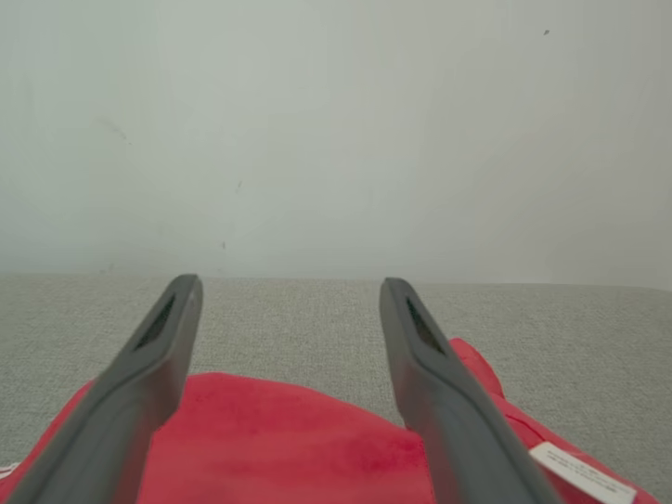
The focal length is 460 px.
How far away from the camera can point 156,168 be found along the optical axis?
23.59 inches

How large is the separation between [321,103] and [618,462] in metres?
0.462

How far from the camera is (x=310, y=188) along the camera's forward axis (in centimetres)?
62.5

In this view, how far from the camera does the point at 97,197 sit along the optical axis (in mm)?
616

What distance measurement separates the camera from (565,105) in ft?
1.916

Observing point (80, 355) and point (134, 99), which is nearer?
point (80, 355)

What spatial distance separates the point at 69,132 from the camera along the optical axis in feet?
1.867

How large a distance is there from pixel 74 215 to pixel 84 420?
66.2 centimetres

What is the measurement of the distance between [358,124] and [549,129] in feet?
0.799

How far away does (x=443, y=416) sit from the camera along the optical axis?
0.076 m

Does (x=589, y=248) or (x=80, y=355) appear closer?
(x=80, y=355)

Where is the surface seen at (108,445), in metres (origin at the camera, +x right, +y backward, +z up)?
(-0.034, -0.067, -0.029)

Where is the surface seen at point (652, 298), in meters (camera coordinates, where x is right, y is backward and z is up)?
(0.281, -0.433, -0.041)

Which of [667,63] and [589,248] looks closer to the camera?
[667,63]

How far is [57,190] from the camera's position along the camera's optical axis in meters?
0.609

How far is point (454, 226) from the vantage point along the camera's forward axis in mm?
662

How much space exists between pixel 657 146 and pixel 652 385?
431mm
